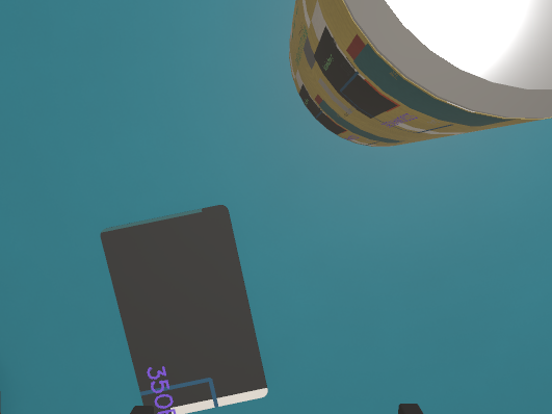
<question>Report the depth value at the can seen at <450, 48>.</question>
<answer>6.9 cm</answer>
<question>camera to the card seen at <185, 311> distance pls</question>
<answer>18.4 cm</answer>
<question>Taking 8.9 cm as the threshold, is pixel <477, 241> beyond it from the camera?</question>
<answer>yep</answer>
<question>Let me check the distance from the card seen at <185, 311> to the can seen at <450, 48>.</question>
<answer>15.0 cm</answer>
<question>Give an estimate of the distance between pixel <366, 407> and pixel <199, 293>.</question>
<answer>8.9 cm</answer>
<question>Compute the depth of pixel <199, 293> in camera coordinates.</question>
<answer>18.4 cm</answer>
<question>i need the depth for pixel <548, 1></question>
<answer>6.9 cm</answer>
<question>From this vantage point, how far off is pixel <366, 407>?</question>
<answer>19.0 cm</answer>
